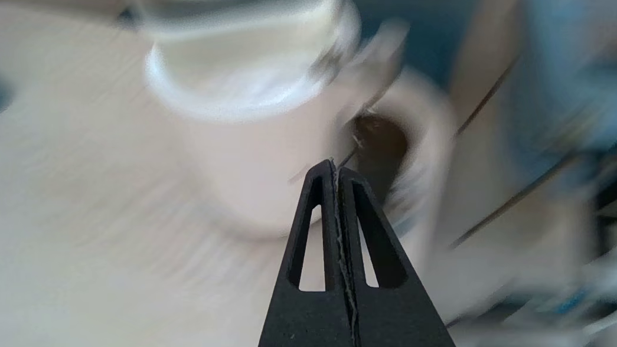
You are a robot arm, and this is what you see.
the spot at pixel (28, 216) distance from viewpoint (m)	0.583
the spot at pixel (88, 288) distance to camera (m)	0.501
the spot at pixel (118, 274) distance from lens (m)	0.512
straight-line distance the spot at pixel (28, 216) to the spot at pixel (88, 288) (m)	0.187
